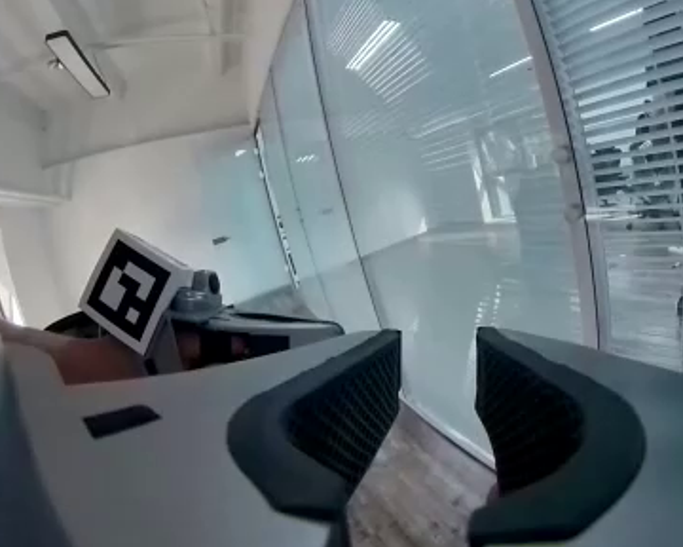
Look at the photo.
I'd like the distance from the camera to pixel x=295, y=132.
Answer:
1831 millimeters
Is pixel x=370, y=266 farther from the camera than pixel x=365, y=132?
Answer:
Yes
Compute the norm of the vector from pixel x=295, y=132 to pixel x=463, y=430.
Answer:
1950 millimeters
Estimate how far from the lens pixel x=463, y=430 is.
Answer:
1189 millimeters
